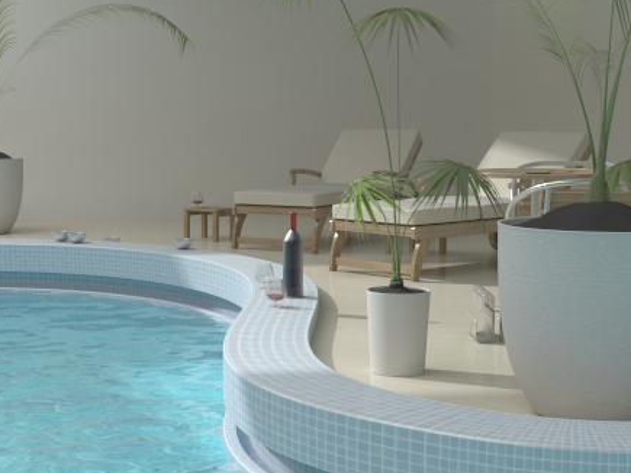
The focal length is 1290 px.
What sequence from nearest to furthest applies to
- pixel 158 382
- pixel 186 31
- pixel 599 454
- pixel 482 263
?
pixel 599 454 < pixel 158 382 < pixel 482 263 < pixel 186 31

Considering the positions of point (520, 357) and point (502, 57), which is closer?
point (520, 357)

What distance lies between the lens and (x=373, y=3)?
513 inches

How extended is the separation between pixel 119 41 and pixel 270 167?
76.8 inches

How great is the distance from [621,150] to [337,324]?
6.07m

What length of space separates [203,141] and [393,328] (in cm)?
772

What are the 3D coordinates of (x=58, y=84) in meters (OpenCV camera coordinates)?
(-2.40, -1.43, 11.90)

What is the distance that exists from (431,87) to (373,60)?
0.70 m

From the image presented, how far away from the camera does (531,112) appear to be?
12965 mm

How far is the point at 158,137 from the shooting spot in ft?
40.4

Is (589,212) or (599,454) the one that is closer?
(599,454)

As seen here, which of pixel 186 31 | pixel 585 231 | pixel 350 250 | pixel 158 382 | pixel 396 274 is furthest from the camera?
pixel 186 31

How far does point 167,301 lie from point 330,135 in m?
4.70

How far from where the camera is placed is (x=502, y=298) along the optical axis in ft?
14.4

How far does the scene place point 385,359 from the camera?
198 inches

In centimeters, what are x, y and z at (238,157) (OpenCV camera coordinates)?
(-76, -78, 1264)

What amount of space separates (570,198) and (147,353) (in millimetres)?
2443

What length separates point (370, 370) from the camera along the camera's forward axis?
5.15 meters

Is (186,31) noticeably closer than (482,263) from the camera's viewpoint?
No

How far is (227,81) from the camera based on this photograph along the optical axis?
1253cm

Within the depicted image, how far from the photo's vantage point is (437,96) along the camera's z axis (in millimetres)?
13392

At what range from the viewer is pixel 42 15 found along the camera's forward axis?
38.7ft

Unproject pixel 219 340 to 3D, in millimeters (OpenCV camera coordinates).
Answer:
(-540, 585, 7241)
